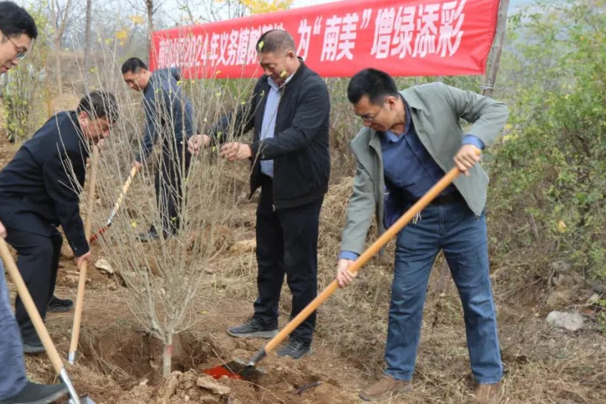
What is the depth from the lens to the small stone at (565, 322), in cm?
460.5
